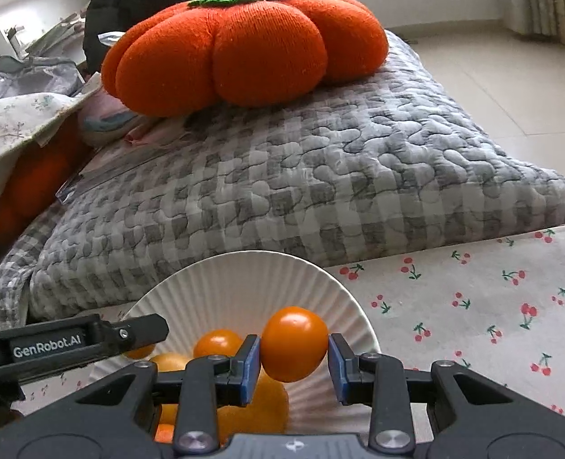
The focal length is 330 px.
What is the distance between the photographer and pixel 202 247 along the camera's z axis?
0.882 feet

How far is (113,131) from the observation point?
47.2 centimetres

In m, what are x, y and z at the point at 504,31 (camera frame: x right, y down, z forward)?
(1.389, -1.334, 1.509)

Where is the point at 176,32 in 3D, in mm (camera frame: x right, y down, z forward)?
(-108, -204, 285)

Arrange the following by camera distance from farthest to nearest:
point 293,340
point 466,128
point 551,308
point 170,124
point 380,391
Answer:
point 170,124
point 466,128
point 551,308
point 293,340
point 380,391

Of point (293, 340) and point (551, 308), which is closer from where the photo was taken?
point (293, 340)

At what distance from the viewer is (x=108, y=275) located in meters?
0.301

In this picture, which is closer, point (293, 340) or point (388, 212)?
point (293, 340)

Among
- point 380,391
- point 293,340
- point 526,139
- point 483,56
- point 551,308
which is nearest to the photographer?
point 380,391

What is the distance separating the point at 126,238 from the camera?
294mm

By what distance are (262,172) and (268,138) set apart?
45 millimetres

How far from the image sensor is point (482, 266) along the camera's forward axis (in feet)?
0.657

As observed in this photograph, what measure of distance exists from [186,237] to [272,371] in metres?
0.170

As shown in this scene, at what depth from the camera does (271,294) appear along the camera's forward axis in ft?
0.697

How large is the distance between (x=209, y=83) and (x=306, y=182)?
0.499 feet

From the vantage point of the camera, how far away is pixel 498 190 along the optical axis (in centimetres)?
20.6

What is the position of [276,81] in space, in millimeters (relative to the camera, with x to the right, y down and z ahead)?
(-6, -141, 296)

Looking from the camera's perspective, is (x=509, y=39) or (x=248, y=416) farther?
(x=509, y=39)

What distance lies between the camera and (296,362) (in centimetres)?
12.8

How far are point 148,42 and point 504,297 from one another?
389mm

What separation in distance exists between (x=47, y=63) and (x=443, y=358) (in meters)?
1.146

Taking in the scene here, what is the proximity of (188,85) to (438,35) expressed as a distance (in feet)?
6.790

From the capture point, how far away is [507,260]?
7.68 inches
